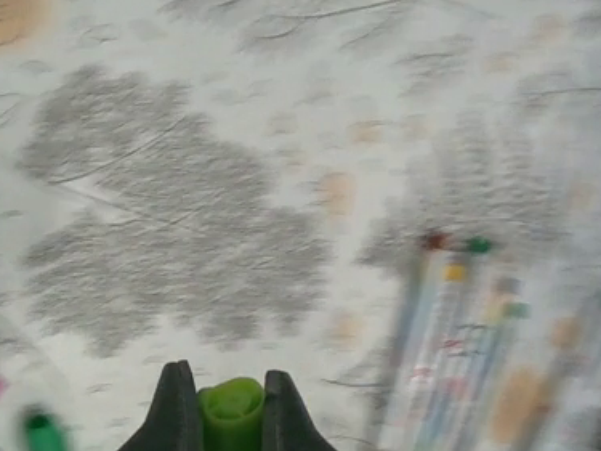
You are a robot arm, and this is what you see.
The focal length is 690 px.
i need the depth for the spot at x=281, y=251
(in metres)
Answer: 0.262 metres.
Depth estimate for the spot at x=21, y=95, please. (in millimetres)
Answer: 192 millimetres.
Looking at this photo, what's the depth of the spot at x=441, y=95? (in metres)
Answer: 0.308 metres.
